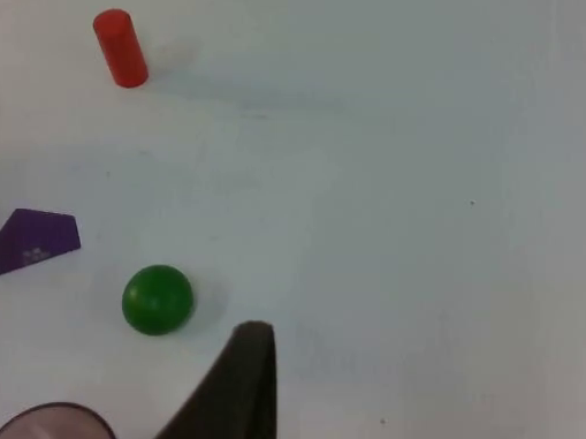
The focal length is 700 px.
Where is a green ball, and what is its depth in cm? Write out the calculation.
Location: (159, 294)
Edge pixels: (122, 300), (193, 300)
Size in the image = 193 − 122 = 71 px
Physical size ≈ 4.4 cm
Distance from the camera = focal length × physical size ÷ size in the image = 700 × 4.4 ÷ 71 = 43.4 cm
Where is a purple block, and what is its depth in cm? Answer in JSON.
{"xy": [33, 236], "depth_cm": 50.4}
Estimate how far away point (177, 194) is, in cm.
52.5
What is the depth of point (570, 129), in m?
0.556
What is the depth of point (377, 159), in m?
0.541
